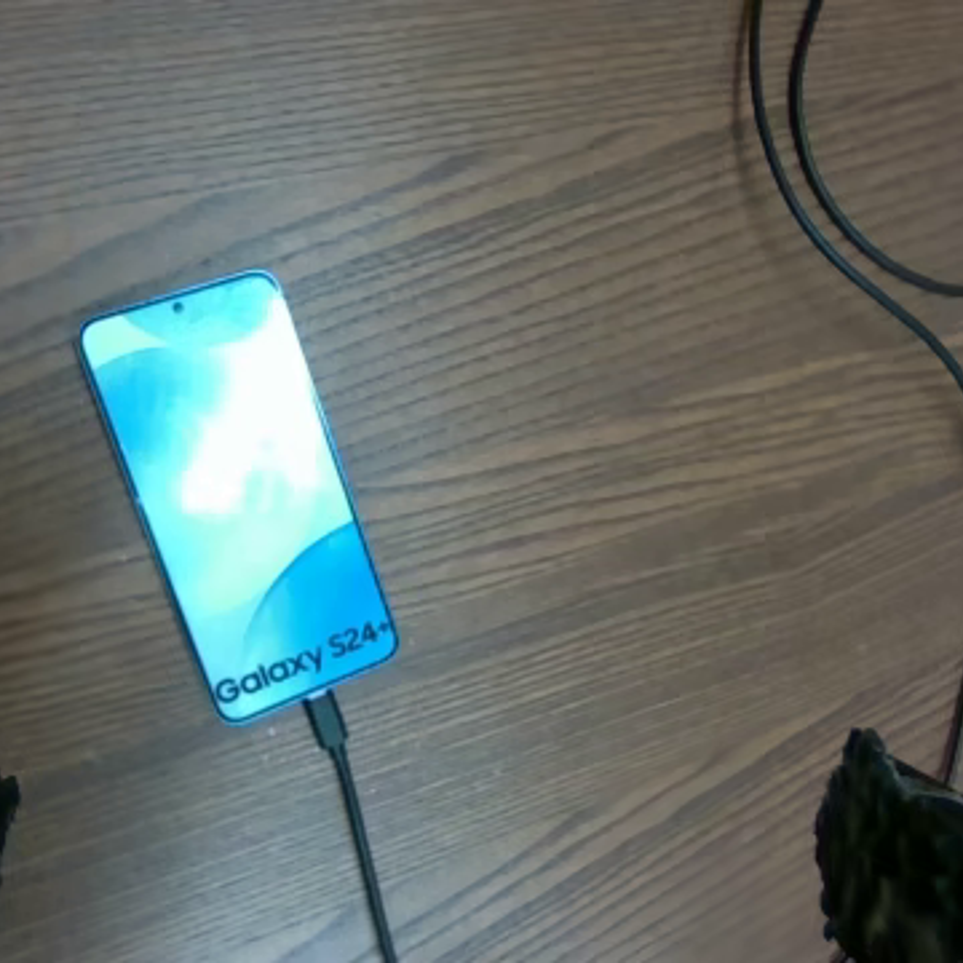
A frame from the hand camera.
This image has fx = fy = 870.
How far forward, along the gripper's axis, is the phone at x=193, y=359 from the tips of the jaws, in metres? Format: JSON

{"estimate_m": 0.231}

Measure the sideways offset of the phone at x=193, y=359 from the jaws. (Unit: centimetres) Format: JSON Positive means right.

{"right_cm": -8.3}

